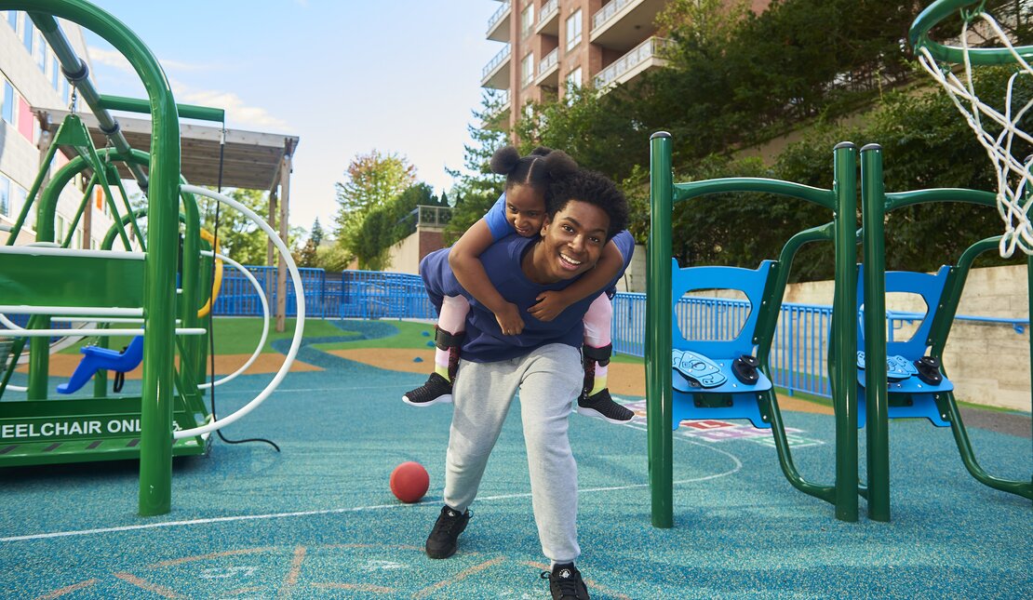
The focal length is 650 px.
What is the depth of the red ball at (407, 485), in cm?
349.4
